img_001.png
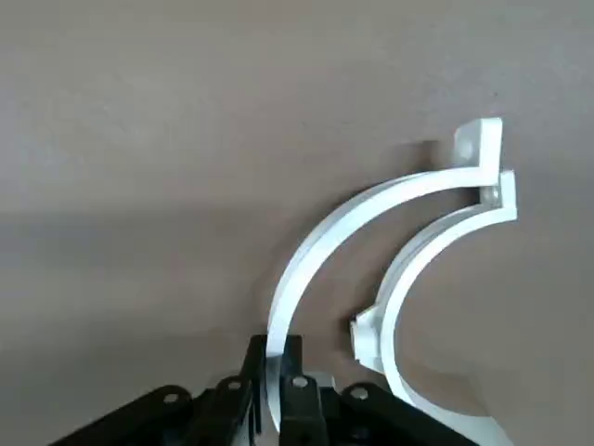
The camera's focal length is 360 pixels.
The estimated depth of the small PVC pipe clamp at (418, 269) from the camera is 6.1 inches.
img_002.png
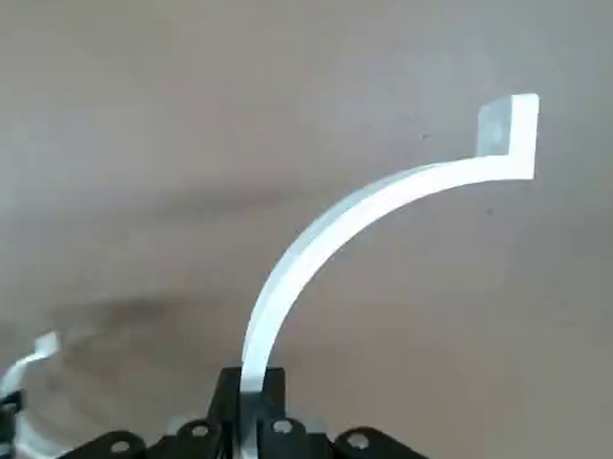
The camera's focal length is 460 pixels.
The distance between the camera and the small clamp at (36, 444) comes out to 19.2 inches.
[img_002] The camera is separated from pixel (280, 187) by 18.4 inches.
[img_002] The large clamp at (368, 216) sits 5.2 inches from the camera.
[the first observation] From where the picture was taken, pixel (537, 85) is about 6.5 inches away.
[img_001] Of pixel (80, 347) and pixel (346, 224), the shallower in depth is pixel (346, 224).
